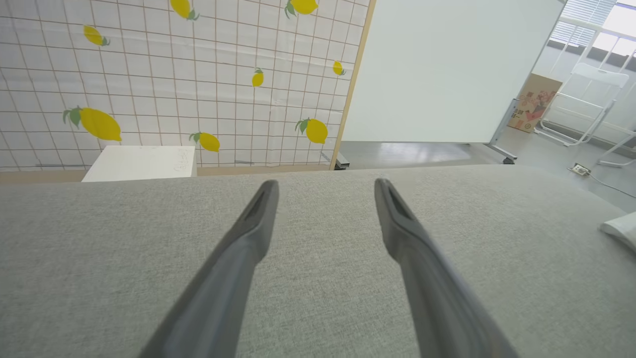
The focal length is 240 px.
Q: Point column 216, row 181 is how far from the camera (cm)?
A: 25.5 cm
Q: Point column 322, row 115 is how far from the camera (cm)?
A: 77.0 cm
Q: Point column 498, row 247 is how far from the camera (cm)?
A: 23.5 cm
Q: Point column 257, row 50 is how far from the camera (cm)?
A: 61.6 cm
Q: Point column 186, row 36 is how far from the camera (cm)?
A: 55.1 cm
Q: Point column 258, row 154 is how far from the camera (cm)?
A: 77.7 cm
